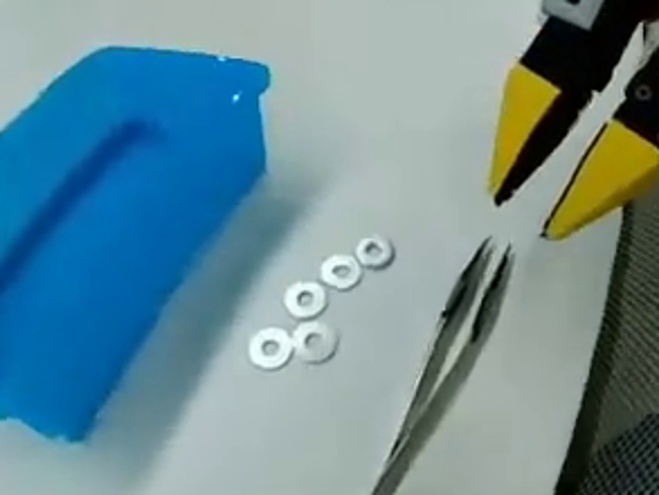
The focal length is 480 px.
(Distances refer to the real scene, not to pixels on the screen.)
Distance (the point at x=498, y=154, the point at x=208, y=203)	11.3cm
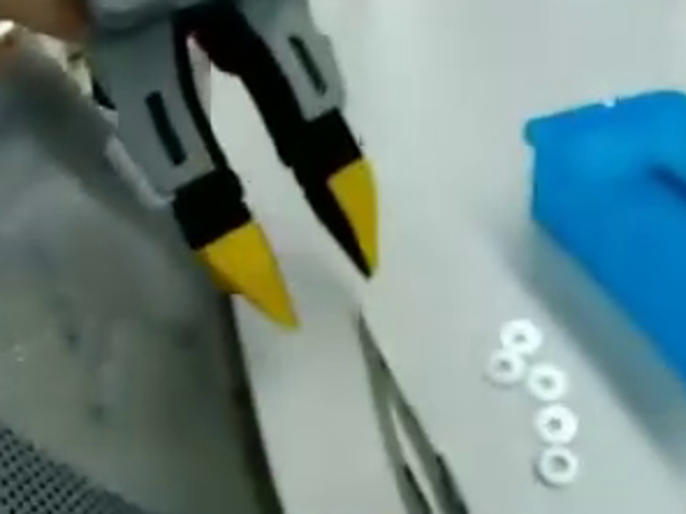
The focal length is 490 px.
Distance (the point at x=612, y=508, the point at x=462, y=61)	37.2cm
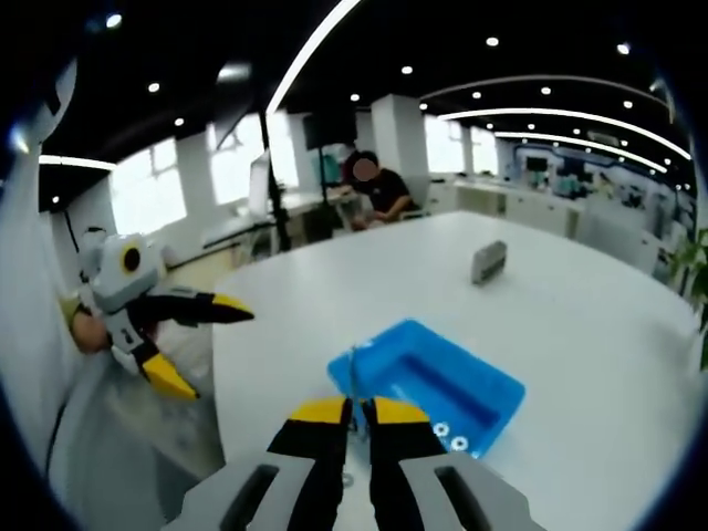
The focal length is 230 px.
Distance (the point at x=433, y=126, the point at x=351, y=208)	373.7cm
